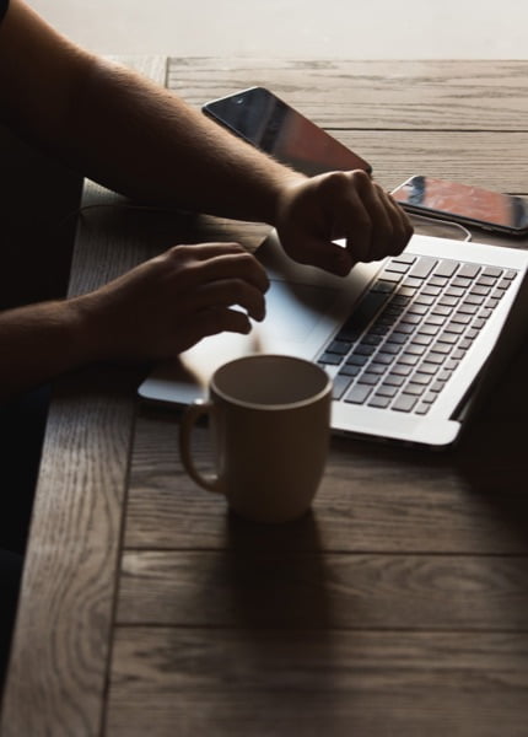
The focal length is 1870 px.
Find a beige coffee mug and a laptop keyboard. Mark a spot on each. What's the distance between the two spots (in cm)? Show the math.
Beige coffee mug: pixel (264, 435), depth: about 129.1 cm
Laptop keyboard: pixel (411, 331), depth: about 154.1 cm
Difference across the image: about 14.4 cm
Depth difference = 154.1 - 129.1 = 25.0 cm
Total distance = sqrt(difference across the image^2 + depth difference^2) = sqrt(14.4^2 + 25.0^2) = 28.9 cm
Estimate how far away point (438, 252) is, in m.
1.67
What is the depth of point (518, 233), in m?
1.71
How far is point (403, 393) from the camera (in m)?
1.45
